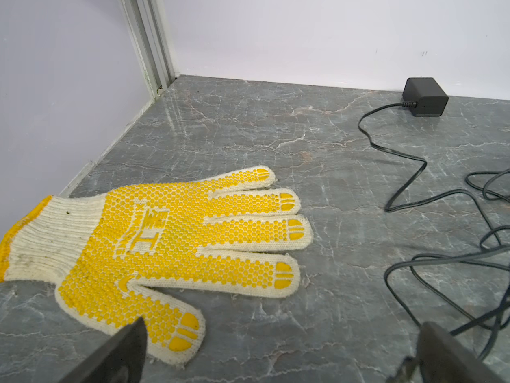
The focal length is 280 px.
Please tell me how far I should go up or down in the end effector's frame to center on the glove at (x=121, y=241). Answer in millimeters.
49 mm down.

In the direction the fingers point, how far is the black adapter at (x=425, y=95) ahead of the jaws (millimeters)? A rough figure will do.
Approximately 276 mm.

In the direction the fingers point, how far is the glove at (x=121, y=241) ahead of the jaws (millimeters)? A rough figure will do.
Approximately 117 mm.

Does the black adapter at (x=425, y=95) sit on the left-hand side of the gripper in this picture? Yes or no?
No.

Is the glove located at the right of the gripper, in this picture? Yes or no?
No.

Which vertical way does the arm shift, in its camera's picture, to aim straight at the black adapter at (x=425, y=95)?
Up.

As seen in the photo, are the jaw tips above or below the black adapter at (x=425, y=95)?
Below.

